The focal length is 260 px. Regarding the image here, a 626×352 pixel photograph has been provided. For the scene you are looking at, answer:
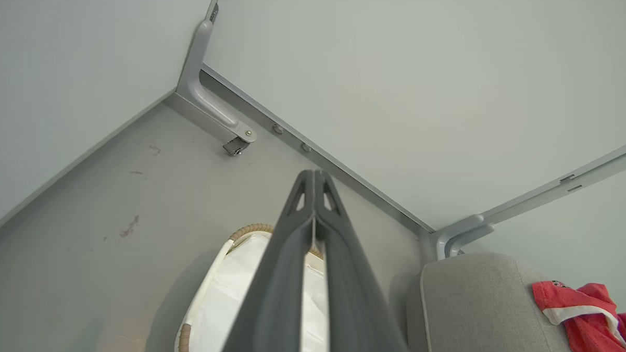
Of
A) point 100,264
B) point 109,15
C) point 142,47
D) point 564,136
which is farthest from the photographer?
point 564,136

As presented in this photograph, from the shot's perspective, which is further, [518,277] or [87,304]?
[518,277]

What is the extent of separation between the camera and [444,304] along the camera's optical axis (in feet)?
1.878

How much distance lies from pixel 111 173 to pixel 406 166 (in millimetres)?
711

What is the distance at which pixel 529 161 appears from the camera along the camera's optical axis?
0.659 metres

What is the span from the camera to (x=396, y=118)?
64.4 cm

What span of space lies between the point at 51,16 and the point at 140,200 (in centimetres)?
35.0

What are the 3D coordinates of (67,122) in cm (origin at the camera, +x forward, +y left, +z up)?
(28.7, 30.0, 6.5)

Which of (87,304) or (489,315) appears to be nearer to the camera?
(87,304)

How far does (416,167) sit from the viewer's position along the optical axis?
0.737 meters

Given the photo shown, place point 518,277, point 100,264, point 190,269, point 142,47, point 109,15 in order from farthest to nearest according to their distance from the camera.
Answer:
point 518,277, point 190,269, point 100,264, point 142,47, point 109,15

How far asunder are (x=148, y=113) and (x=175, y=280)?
0.377 meters

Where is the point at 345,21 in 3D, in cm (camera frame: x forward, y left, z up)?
(51.0, -6.9, 32.3)

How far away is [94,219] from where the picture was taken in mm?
406

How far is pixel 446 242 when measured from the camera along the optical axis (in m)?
0.906

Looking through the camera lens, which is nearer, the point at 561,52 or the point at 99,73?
the point at 99,73

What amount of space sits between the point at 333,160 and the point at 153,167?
47.6 cm

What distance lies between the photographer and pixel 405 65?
549 mm

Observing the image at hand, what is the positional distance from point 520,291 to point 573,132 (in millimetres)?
405

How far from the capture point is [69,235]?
37.7 centimetres

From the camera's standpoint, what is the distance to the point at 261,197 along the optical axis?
63.2 centimetres

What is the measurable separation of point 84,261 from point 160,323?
0.498 ft

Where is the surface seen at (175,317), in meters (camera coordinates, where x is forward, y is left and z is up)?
(0.412, 0.225, -0.234)
